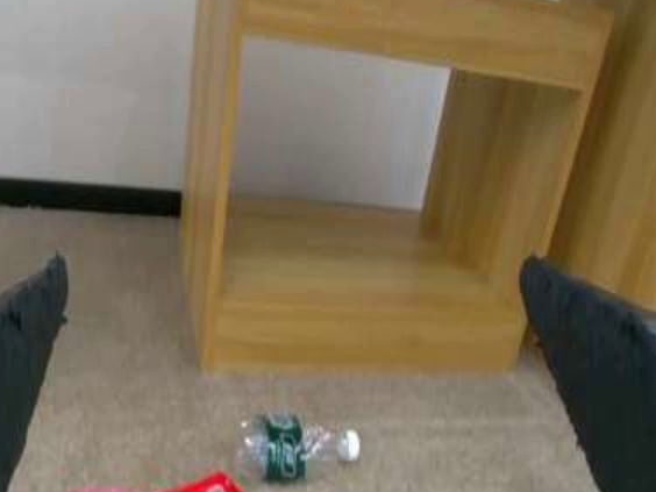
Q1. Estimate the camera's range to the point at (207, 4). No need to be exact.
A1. 914 mm

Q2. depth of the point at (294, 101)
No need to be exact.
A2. 1294 mm

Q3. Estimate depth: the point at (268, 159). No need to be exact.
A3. 1309 mm

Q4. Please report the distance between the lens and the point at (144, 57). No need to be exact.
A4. 1151 mm

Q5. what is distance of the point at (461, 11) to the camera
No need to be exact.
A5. 835 mm

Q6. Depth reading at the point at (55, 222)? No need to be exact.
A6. 1106 mm

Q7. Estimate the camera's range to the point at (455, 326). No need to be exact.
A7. 993 mm

